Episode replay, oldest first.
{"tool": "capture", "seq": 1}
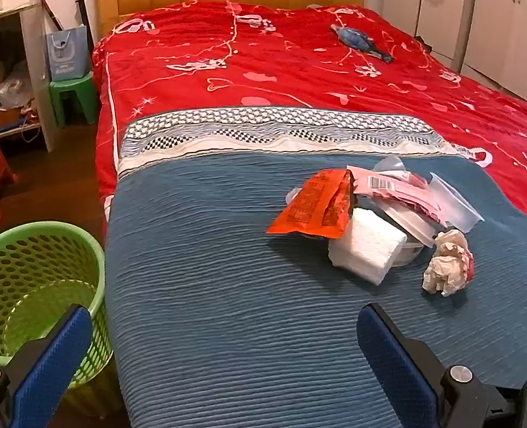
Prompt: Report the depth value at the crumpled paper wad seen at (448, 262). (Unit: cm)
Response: Approx. 27.9 cm.

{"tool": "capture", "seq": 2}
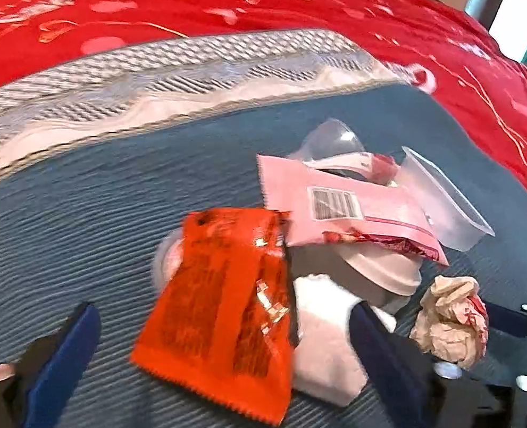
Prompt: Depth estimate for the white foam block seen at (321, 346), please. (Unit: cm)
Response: Approx. 15.1 cm.

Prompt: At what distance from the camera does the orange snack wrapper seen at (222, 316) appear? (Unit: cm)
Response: Approx. 13.4 cm.

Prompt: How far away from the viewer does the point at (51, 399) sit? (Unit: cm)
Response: Approx. 6.4 cm.

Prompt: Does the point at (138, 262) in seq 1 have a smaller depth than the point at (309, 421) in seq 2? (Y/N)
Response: N.

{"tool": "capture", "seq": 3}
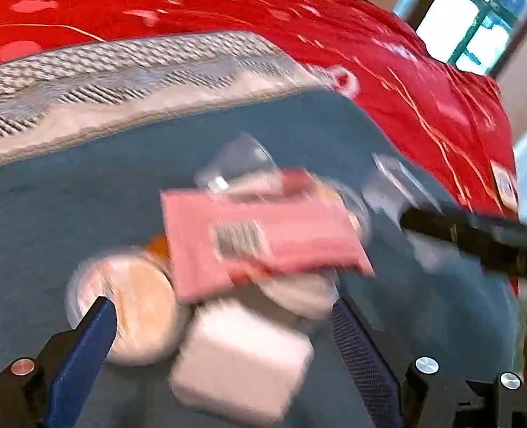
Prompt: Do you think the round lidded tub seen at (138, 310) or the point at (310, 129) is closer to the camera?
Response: The round lidded tub seen at (138, 310).

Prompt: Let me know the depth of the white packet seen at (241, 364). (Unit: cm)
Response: Approx. 15.1 cm.

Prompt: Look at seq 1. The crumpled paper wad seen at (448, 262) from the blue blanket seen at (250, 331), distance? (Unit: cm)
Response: Approx. 19.8 cm.

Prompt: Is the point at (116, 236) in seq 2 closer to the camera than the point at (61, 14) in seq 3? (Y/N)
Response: Y.

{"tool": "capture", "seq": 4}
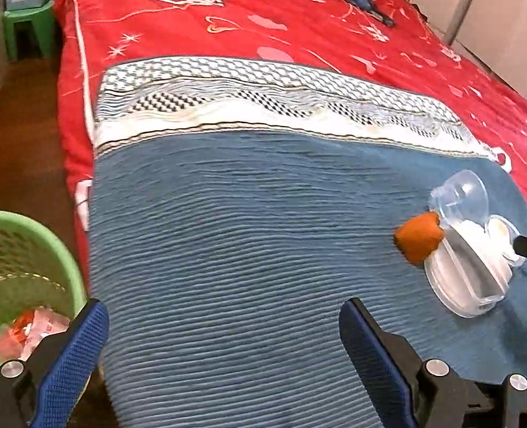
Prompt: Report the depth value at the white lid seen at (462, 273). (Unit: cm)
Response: Approx. 24.9 cm.

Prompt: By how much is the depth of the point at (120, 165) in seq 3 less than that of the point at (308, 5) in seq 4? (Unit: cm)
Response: 62.0 cm.

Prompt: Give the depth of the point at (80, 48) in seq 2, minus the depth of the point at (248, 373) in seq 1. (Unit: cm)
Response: 13.6 cm.

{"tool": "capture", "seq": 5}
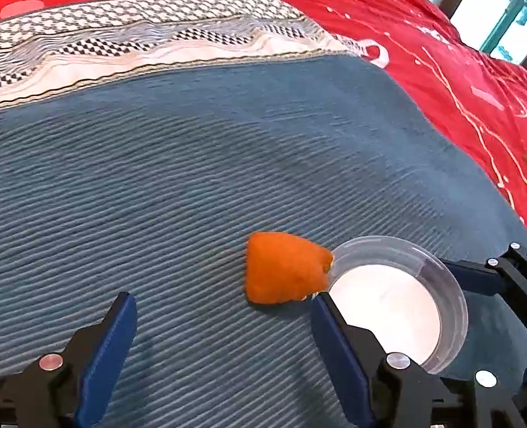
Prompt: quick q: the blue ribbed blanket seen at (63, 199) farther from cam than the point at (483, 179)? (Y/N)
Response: N.

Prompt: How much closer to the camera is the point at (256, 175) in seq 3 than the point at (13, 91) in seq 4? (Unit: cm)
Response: 78.6 cm.

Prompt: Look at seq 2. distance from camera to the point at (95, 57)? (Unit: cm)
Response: Approx. 33.9 cm.

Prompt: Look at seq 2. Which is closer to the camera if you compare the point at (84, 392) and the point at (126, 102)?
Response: The point at (84, 392).

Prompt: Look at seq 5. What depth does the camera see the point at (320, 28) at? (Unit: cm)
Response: Approx. 44.1 cm.

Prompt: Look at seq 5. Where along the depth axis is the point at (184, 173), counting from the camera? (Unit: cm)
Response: Approx. 20.4 cm.

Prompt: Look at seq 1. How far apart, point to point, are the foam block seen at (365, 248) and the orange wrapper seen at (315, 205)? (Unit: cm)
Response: Approx. 6.3 cm.

